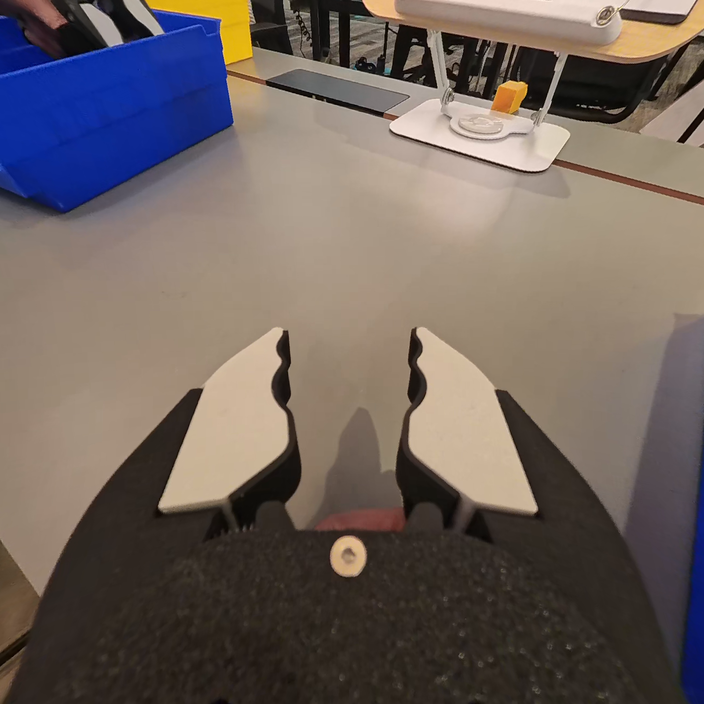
The distance between the camera and the white stand at (480, 133) comes out to 40.9 centimeters.
Between the yellow bin at (236, 34) and the orange block at (510, 97), the one lying at greater depth is the yellow bin.
The camera sees the bare grey table at (343, 247) at a depth of 27.9 centimeters.
From the lens, the black panel at (335, 91) is about 52.2 centimeters away.
